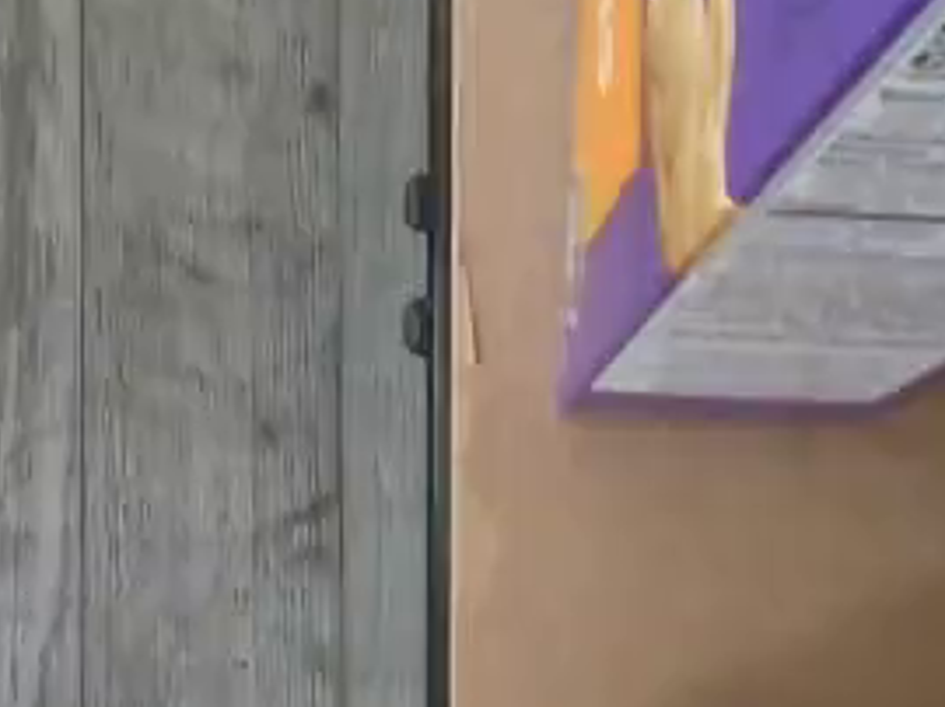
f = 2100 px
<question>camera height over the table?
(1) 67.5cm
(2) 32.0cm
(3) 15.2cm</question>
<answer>(2)</answer>
